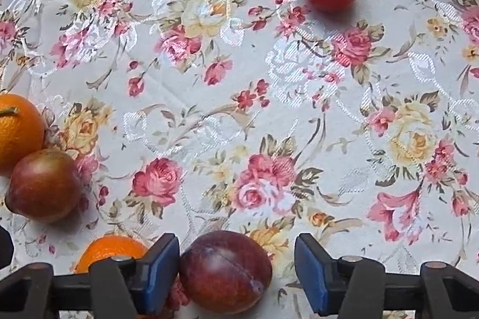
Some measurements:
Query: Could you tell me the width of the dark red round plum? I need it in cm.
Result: 3.1 cm
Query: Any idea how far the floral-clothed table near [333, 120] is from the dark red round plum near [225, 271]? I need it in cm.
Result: 8.7 cm
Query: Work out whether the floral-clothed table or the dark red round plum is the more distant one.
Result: the floral-clothed table
